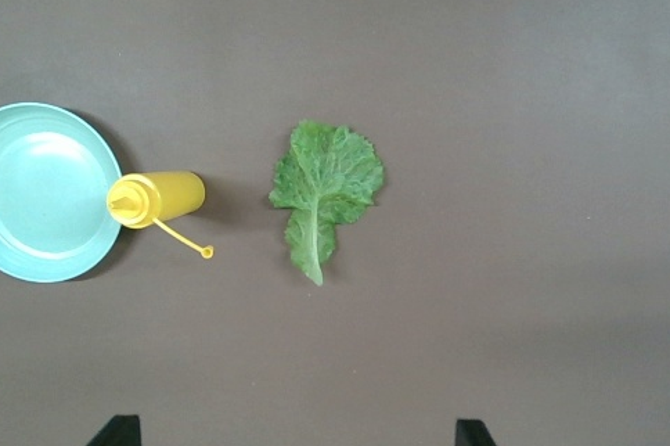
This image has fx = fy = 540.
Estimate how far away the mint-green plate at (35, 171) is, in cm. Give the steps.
Physical size ~ 19.9 cm
Edges: (34, 103), (34, 280)
Size in the image = 280 - 103 = 177 px
Distance from the camera = focal length * physical size / size in the image = 540 * 19.9 / 177 = 60.7 cm
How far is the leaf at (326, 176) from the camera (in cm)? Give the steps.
Physical size ~ 13.5 cm
Edges: (287, 238), (354, 133)
Size in the image = sqrt((354 - 287)**2 + (238 - 133)**2) = 125 px
Distance from the camera = focal length * physical size / size in the image = 540 * 13.5 / 125 = 58.3 cm
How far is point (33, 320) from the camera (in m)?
0.639
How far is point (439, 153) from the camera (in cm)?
58.0
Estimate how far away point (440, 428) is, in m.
0.626
